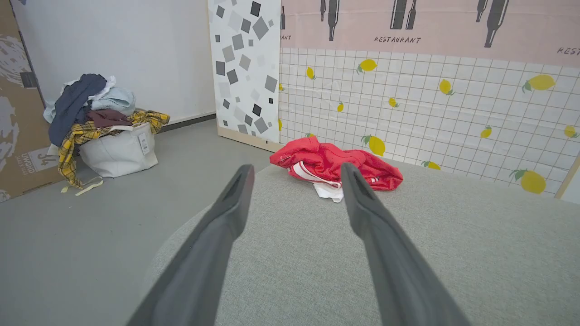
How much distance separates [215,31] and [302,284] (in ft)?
4.901

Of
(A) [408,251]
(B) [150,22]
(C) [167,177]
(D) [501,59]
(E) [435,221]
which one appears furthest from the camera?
(B) [150,22]

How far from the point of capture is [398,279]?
0.192 feet

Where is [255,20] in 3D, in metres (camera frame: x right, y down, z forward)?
(-0.180, -0.727, 1.176)

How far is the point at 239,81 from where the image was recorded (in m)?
1.384

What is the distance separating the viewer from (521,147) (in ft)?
2.559

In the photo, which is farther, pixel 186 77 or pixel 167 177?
pixel 186 77

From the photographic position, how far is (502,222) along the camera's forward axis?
1.100ft

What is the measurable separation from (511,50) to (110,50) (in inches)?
79.10

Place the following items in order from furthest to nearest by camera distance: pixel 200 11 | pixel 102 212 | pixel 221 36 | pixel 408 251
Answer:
1. pixel 200 11
2. pixel 221 36
3. pixel 102 212
4. pixel 408 251

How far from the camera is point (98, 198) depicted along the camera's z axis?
3.320 ft

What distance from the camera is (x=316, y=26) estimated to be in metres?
1.020

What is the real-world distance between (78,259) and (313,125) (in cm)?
111.6

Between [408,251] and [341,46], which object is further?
[341,46]

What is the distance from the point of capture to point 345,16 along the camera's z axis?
3.102ft

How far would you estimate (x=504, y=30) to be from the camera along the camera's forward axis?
0.704 m

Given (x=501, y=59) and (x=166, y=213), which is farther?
(x=166, y=213)

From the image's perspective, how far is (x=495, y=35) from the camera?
2.363 feet

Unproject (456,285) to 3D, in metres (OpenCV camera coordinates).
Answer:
(0.193, 0.150, 0.245)

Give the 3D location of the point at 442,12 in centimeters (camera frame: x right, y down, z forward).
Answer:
(55.4, -52.0, 77.3)

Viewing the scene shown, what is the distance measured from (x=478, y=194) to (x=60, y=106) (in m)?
1.531

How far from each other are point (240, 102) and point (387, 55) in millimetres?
906

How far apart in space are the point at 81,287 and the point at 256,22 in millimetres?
1321
